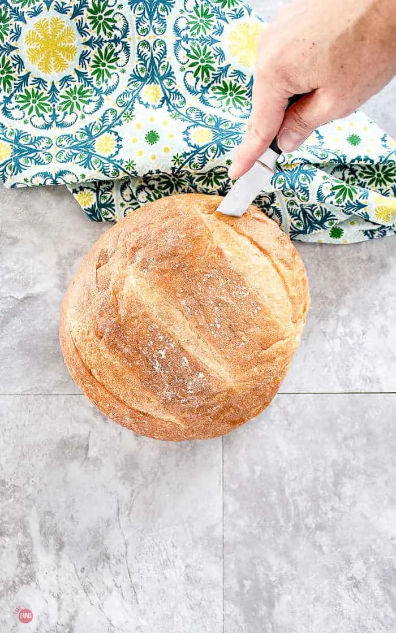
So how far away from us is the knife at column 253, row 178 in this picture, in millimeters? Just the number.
643

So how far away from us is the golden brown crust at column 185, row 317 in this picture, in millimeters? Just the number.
649

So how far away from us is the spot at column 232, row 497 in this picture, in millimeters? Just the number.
786

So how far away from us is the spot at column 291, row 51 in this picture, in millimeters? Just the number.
537

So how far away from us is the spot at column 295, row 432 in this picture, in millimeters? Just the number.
784

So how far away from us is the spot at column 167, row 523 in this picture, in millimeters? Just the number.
787

